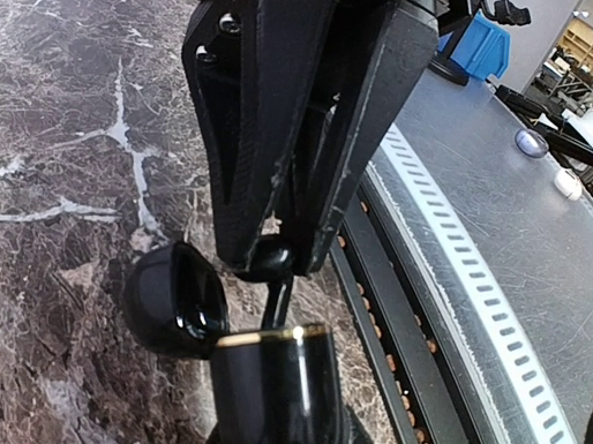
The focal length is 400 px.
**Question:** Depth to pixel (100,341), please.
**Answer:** Roughly 13.4 cm from the viewpoint.

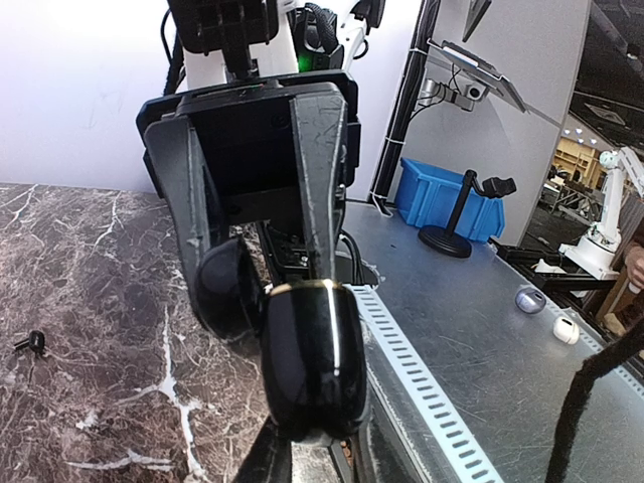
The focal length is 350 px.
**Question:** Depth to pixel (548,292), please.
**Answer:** Roughly 56.4 cm from the viewpoint.

